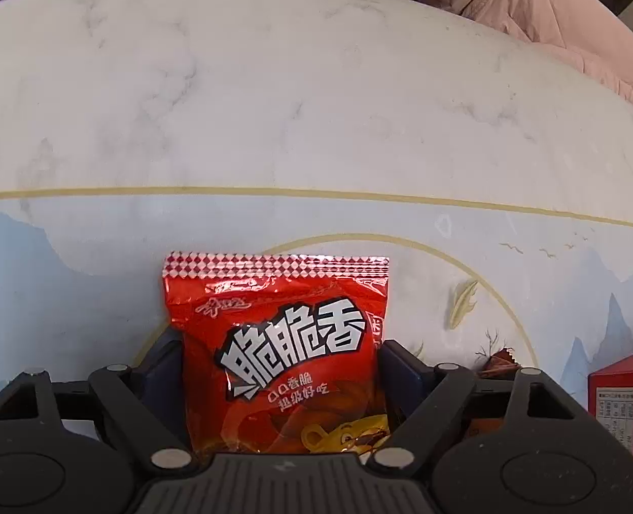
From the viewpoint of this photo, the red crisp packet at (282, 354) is 13.3cm away.
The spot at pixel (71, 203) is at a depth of 16.0cm.
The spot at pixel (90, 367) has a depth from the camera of 14.5cm.
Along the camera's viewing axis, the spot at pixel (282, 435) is 12.4cm out.
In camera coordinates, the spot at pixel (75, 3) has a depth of 18.9cm.
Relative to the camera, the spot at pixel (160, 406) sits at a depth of 10.3cm.
